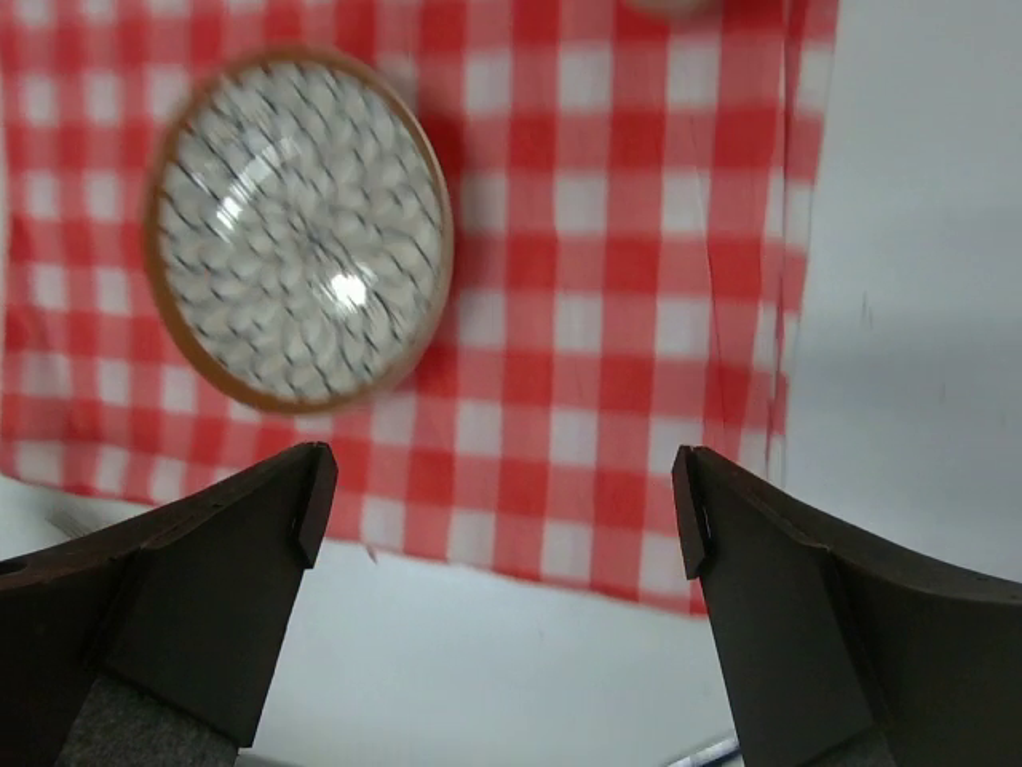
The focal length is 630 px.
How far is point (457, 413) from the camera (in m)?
0.371
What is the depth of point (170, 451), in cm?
43.2
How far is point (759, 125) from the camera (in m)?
0.306
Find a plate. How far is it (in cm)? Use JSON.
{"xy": [296, 232], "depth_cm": 38.2}
